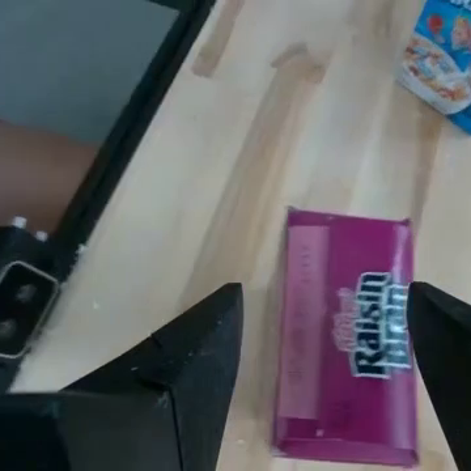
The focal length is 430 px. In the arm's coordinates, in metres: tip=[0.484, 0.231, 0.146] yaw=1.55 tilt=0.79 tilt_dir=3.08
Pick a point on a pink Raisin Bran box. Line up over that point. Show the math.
Pink Raisin Bran box: pixel (346, 416)
Where the gripper would land: (331, 316)
Error right in the image ≈ 0.003 m
Error up in the image ≈ -0.026 m
Image right, in the arm's axes = (cos(yaw), sin(yaw)) = (cos(1.55), sin(1.55)) = (0.021, 1.000)
Image up, in the arm's axes = (-sin(yaw), cos(yaw)) = (-1.000, 0.021)
Move = error right × image right + error up × image up = 0.003 × (0.021, 1.000) + (-0.026) × (-1.000, 0.021) = (0.026, 0.002) m
Target = tip + move = (0.484, 0.231) + (0.026, 0.002) = (0.510, 0.233) m
Length of the move = √(0.026² + 0.002²) = 0.026 m
Lined up before moving (within 0.02 m)? 0.026 ≥ 0.02, so no
